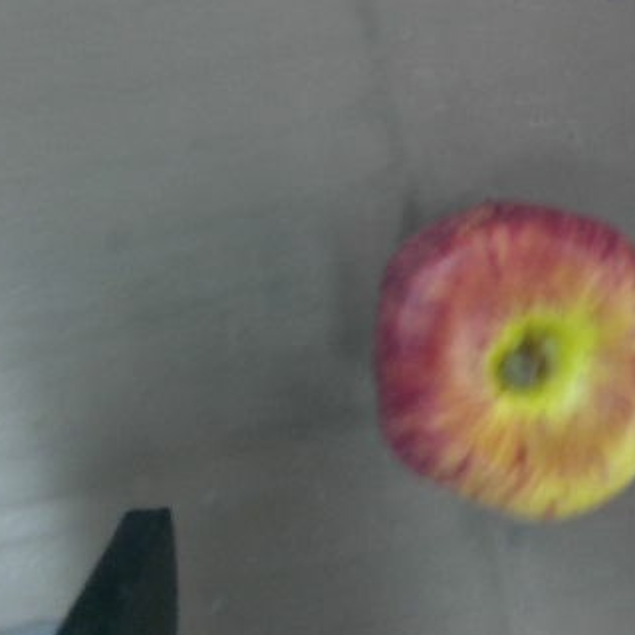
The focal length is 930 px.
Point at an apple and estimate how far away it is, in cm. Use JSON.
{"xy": [520, 324], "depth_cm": 18.2}
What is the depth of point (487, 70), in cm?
23.8
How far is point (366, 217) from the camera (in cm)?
24.1
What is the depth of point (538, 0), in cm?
23.6
